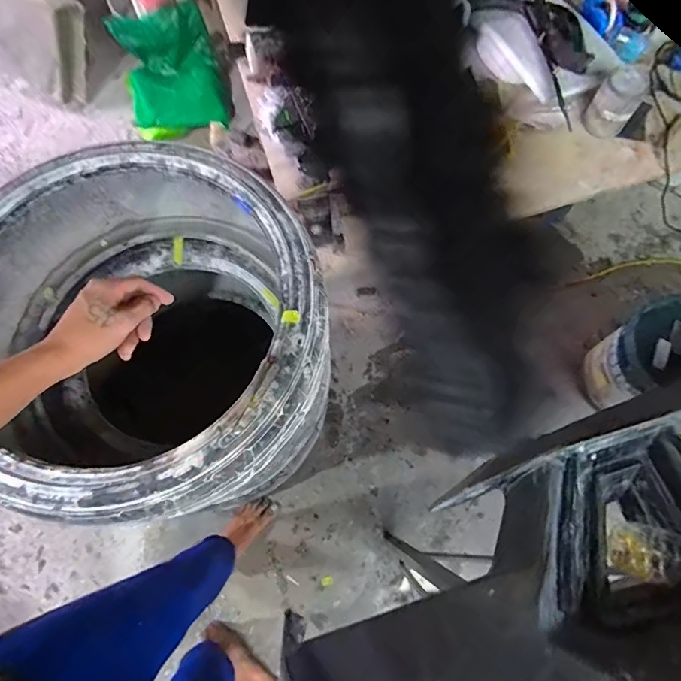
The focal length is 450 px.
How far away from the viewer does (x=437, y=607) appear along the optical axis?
1.830 ft

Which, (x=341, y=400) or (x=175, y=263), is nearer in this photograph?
(x=175, y=263)

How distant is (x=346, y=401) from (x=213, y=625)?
67.9 cm

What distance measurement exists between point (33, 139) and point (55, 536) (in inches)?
56.14

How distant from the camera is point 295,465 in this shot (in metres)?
1.18

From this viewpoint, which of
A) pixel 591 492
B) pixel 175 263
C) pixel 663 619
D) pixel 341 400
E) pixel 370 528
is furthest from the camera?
pixel 341 400

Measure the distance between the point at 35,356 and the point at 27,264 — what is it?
1.996 feet

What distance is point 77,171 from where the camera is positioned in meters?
0.78

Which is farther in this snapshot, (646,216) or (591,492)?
(646,216)

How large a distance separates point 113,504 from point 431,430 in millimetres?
968

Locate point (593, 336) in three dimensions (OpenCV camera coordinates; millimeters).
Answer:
(803, -13, 1438)

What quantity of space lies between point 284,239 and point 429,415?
0.86 m

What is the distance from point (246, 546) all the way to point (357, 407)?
0.49 m

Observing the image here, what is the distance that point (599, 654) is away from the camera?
456mm

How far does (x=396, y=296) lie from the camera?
157.1 centimetres

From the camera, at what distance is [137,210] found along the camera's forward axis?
946 millimetres

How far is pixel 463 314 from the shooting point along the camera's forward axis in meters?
1.53

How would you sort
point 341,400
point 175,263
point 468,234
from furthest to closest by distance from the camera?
point 468,234
point 341,400
point 175,263

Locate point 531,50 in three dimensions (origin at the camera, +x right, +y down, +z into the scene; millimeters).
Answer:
(514, -778, 1217)

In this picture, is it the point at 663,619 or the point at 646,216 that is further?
the point at 646,216

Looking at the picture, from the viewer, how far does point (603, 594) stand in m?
0.51

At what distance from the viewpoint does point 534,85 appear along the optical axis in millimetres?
1221

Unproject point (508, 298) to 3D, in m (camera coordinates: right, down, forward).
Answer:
(0.554, -0.140, 1.496)
